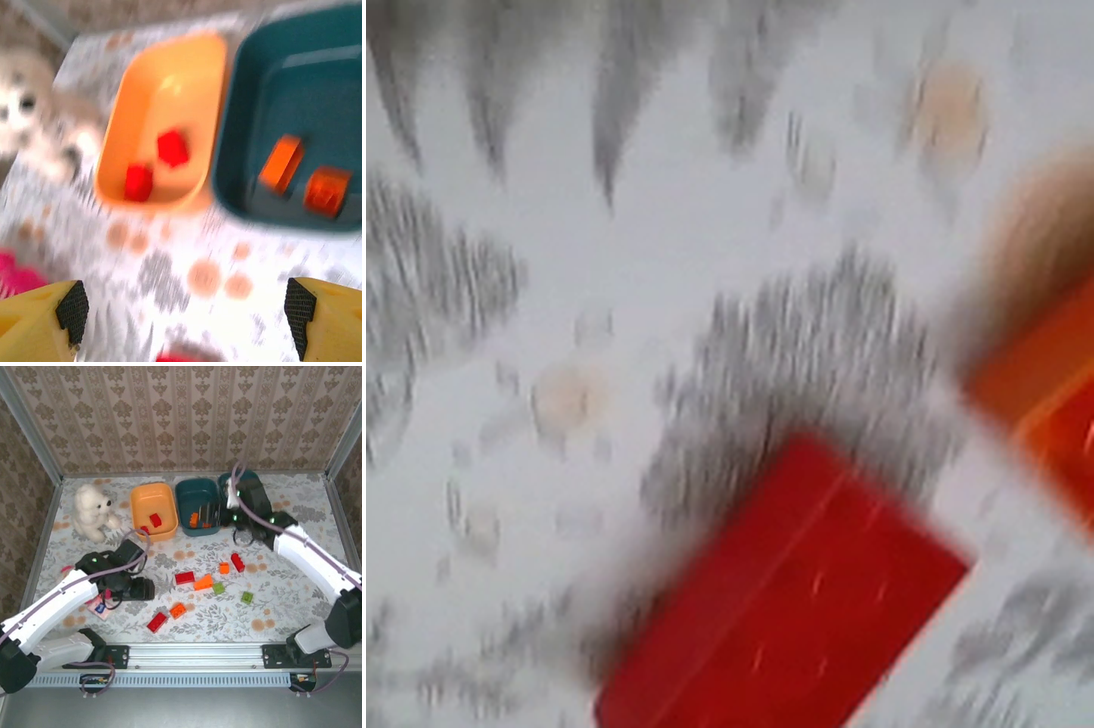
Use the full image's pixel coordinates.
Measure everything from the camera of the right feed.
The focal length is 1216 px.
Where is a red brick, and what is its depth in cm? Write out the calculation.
Location: (778, 629)
Edges: (682, 573), (854, 712)
Span in the image = sqrt((854 - 682)^2 + (712 - 573)^2) = 221 px
Physical span: about 3.7 cm
Distance = focal length * physical span / span in the image = 1216 * 3.7 / 221 = 20.4 cm
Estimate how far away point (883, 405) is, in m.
0.215
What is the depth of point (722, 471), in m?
0.213
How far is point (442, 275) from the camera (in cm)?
19.2
